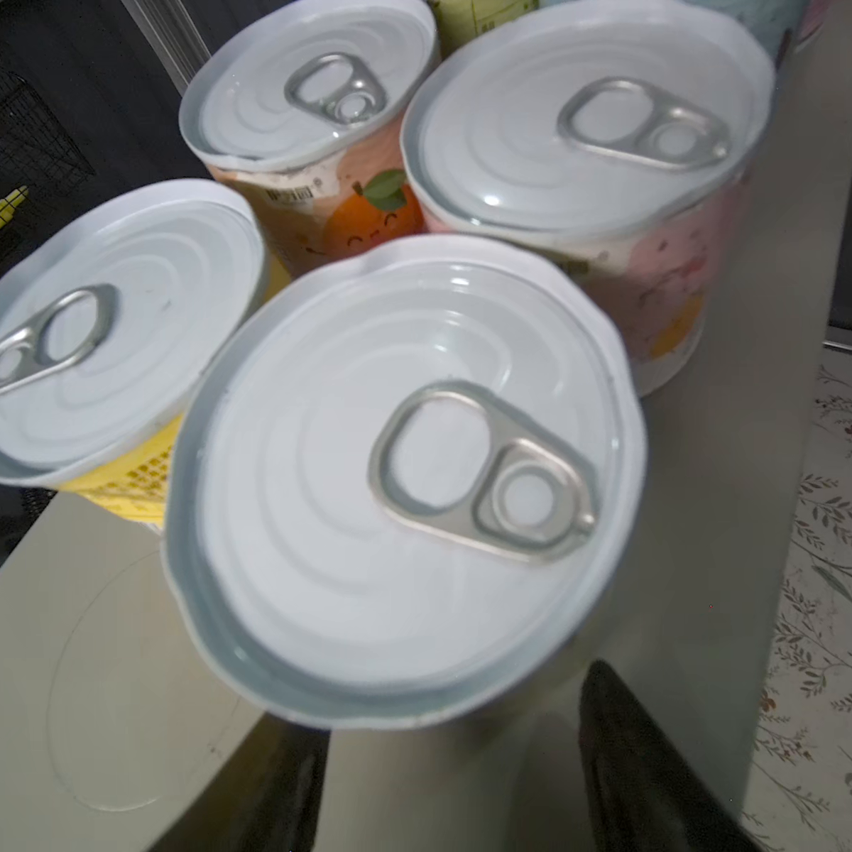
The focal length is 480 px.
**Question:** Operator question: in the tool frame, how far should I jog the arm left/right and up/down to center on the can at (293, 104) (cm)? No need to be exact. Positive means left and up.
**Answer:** [4, 10]

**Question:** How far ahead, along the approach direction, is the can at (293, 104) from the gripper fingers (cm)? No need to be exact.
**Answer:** 9

